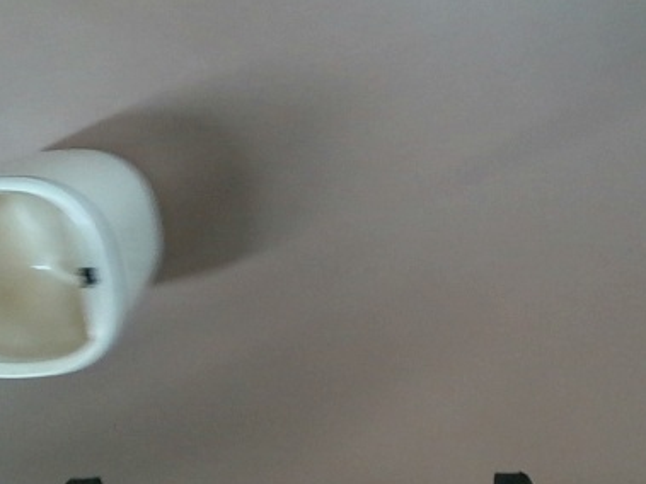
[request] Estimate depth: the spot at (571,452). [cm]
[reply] about 59.0cm
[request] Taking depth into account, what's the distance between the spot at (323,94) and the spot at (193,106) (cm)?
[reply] about 10.0cm
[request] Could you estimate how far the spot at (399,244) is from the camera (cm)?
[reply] about 53.5cm
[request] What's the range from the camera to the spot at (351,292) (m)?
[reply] about 0.551m
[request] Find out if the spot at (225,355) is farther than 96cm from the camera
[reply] no
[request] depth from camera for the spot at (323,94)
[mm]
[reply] about 499mm
